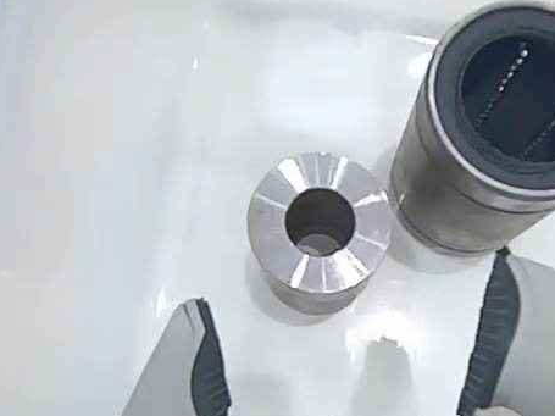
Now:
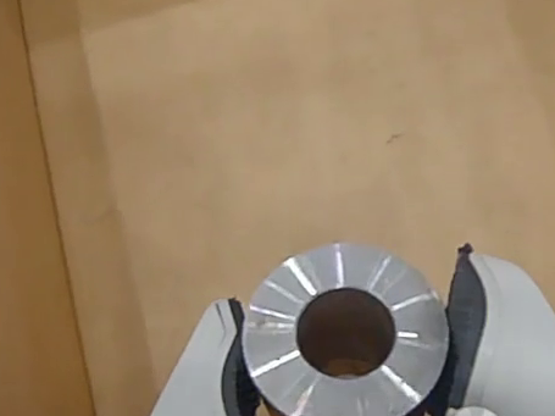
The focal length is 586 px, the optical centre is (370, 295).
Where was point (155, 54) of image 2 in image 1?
out of view
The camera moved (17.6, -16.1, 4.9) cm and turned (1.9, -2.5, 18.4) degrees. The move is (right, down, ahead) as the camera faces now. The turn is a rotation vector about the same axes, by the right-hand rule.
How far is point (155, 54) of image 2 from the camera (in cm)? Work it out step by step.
In image 1: out of view, so can't triangulate
Estimated depth ≈ 18.9 cm
